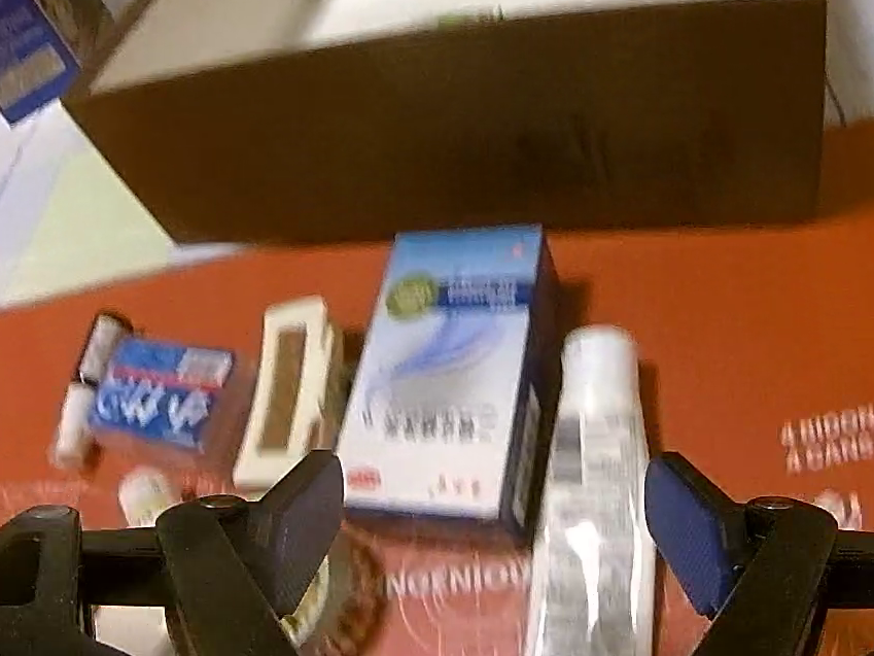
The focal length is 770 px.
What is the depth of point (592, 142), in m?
0.30
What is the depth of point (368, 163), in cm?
33.0
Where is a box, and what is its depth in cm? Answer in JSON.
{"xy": [477, 128], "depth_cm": 30.2}
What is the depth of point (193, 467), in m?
0.31
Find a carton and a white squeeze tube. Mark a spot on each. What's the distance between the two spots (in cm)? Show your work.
Carton: pixel (456, 375), depth ≈ 27.3 cm
White squeeze tube: pixel (595, 478), depth ≈ 25.8 cm
Difference across the image ≈ 5.9 cm
Depth difference = 27.3 - 25.8 = 1.5 cm
Total distance = √(difference across the image² + depth difference²) = √(5.9² + 1.5²) = 6.1 cm
